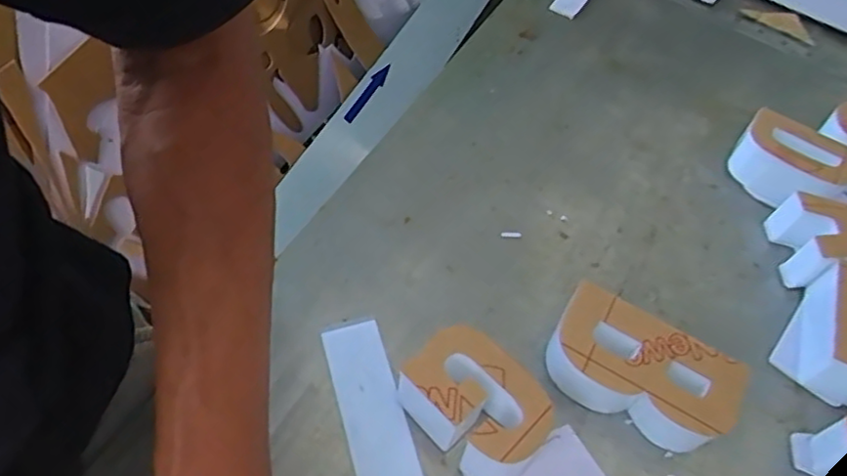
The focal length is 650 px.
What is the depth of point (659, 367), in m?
0.39
